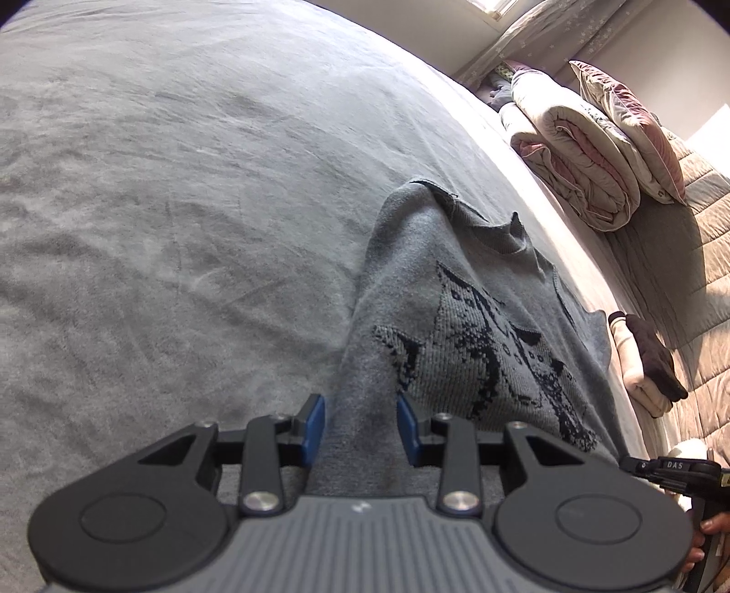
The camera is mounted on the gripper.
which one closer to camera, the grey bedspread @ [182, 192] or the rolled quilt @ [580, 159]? The grey bedspread.
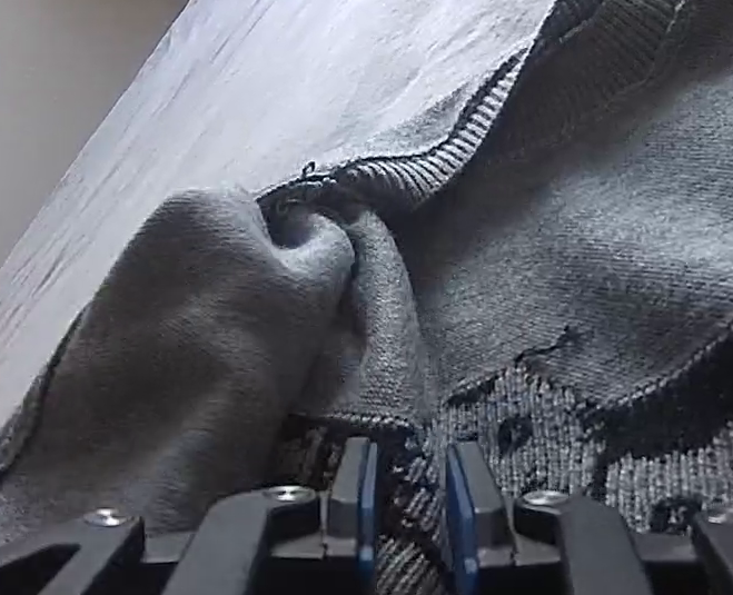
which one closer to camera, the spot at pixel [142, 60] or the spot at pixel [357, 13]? The spot at pixel [357, 13].
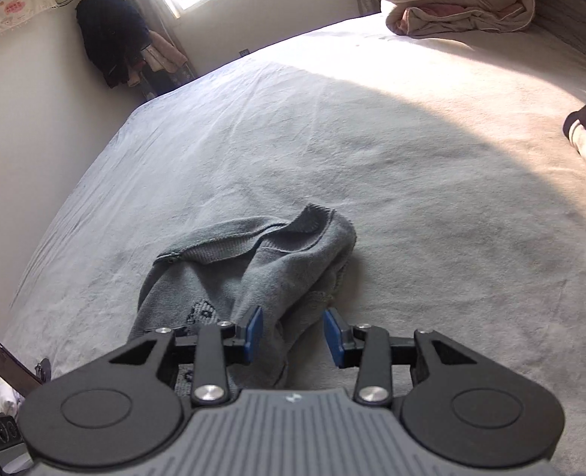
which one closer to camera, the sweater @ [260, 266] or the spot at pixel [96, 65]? The sweater @ [260, 266].
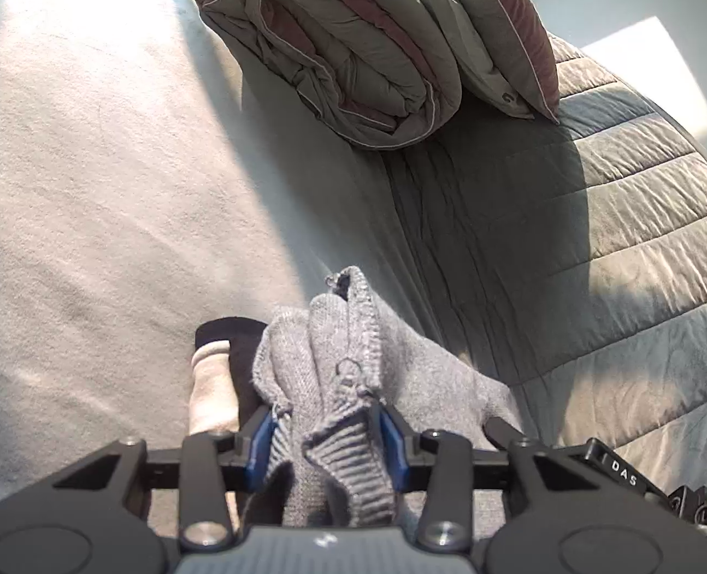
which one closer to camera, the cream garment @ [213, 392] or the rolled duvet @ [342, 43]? The cream garment.
